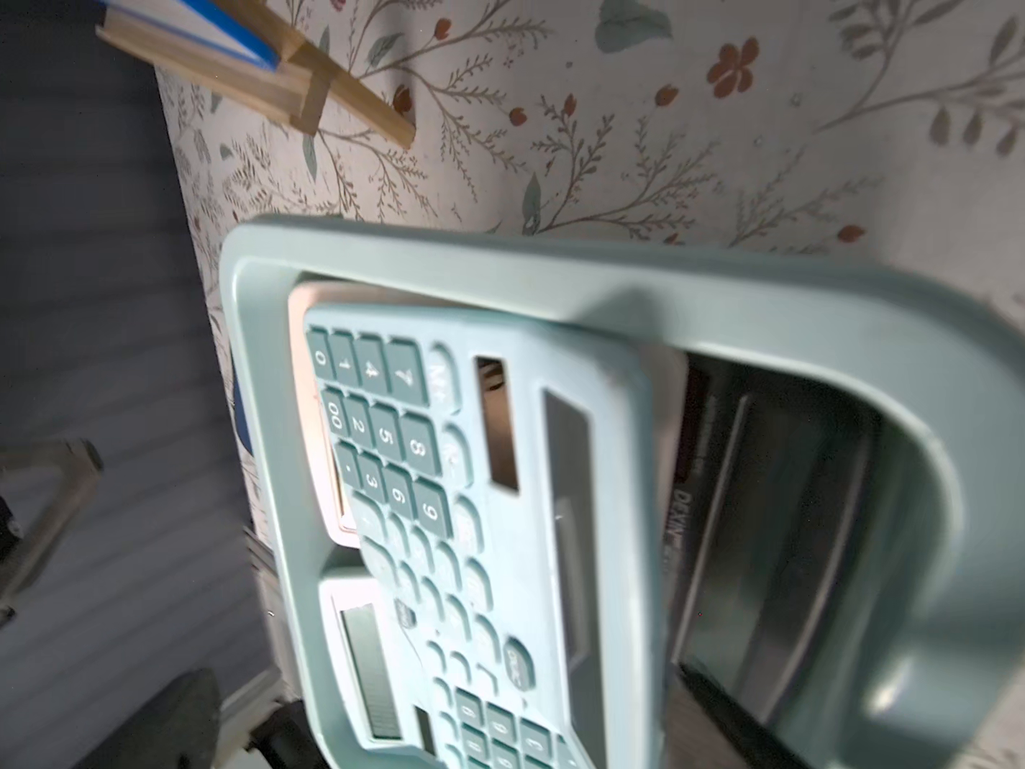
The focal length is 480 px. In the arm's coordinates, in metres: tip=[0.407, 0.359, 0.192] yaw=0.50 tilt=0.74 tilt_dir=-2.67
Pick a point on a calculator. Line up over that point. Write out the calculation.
Calculator: at (498, 652)
Spot straight below the gripper: (723, 410)
Gap right in the picture ≈ -0.028 m
Gap up in the picture ≈ -0.060 m
Picture right, in the arm's axes = (cos(yaw), sin(yaw)) = (cos(0.50), sin(0.50)) = (0.878, 0.479)
Picture up, in the arm's axes = (-sin(yaw), cos(yaw)) = (-0.479, 0.878)
Move = gap right * picture right + gap up * picture up = -0.028 * (0.878, 0.479) + (-0.060) * (-0.479, 0.878) = (0.004, -0.066) m
Target = tip + move = (0.407, 0.359) + (0.004, -0.066) = (0.411, 0.293) m
Distance to move = sqrt(0.004^2 + (-0.066)^2) = 0.066 m
Lined up already (within 0.02 m)? 0.066 >= 0.02, so no
